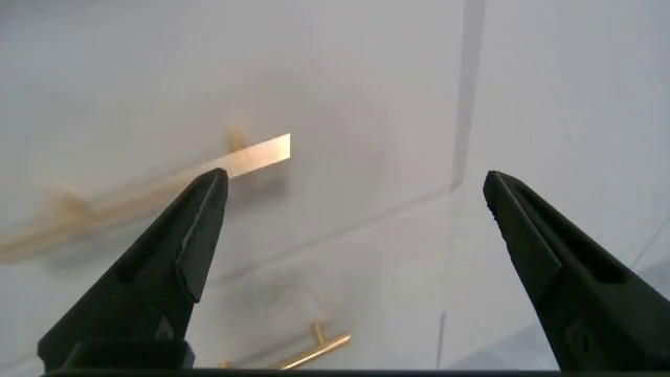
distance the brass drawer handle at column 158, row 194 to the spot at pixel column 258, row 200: 0.05 m
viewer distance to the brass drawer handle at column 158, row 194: 0.16 m
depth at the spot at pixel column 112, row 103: 0.13 m
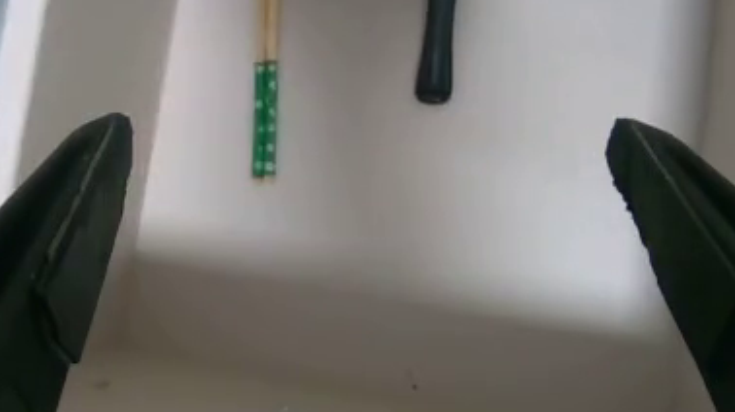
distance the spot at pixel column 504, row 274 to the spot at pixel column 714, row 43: 0.19 m
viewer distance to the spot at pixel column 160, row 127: 0.39 m
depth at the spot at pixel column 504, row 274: 0.40 m
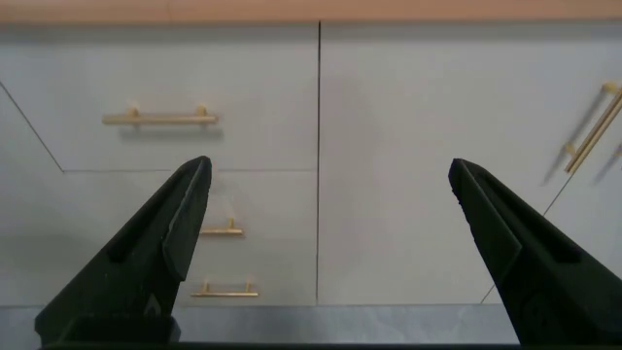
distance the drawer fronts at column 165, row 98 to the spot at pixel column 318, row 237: 0.33 m
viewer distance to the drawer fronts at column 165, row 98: 0.38 m
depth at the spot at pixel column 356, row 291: 0.70 m
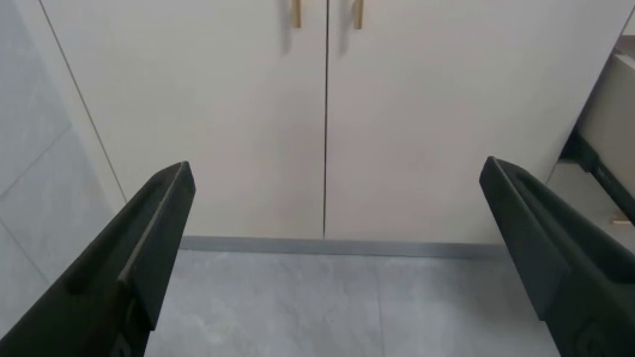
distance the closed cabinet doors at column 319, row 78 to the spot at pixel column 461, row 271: 0.61 m
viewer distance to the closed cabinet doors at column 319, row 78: 0.59 m
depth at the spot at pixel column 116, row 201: 0.79 m
